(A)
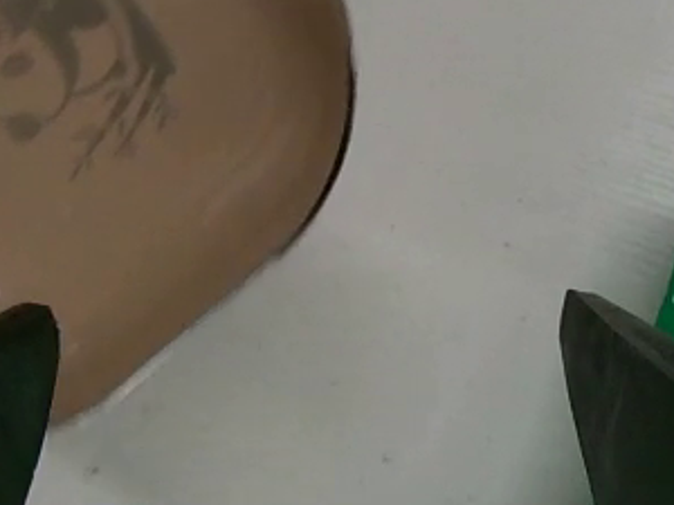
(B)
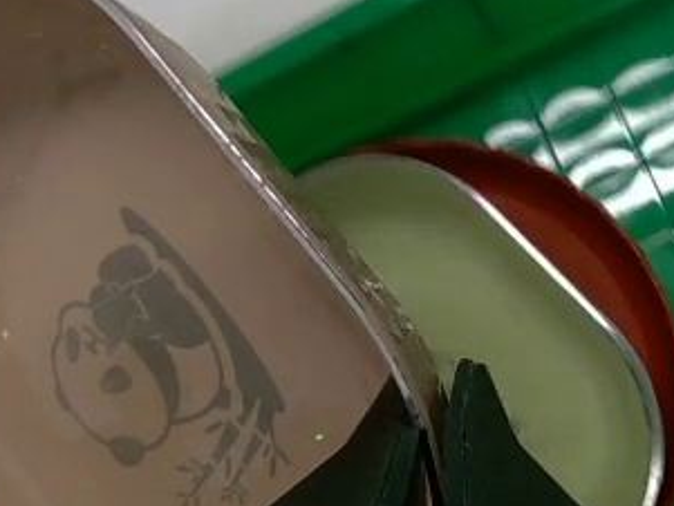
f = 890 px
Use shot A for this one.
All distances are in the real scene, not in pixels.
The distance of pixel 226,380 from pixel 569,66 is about 182 mm.
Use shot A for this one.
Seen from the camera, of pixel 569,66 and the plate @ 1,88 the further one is pixel 569,66.
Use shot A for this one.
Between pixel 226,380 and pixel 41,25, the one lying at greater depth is pixel 226,380.
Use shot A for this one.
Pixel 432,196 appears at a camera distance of 343 mm.
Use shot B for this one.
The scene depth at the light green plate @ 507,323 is 262 mm.
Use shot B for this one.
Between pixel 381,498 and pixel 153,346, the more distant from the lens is pixel 153,346.
